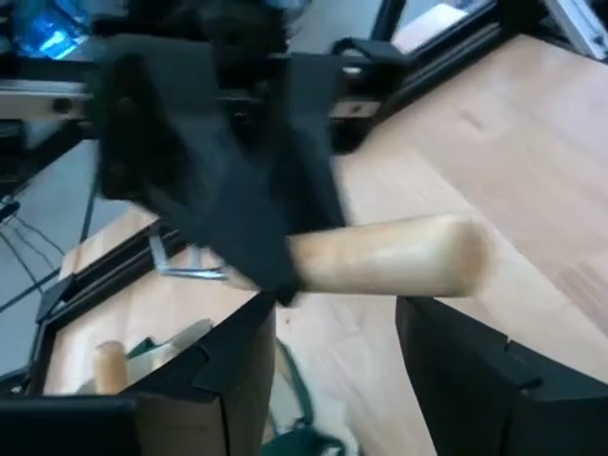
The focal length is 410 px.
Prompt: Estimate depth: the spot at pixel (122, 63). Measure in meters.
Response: Roughly 0.105 m.

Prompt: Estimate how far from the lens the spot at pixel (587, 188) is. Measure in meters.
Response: I'd say 0.324 m.

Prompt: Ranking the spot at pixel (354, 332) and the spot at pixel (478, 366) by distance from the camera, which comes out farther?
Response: The more distant is the spot at pixel (354, 332).

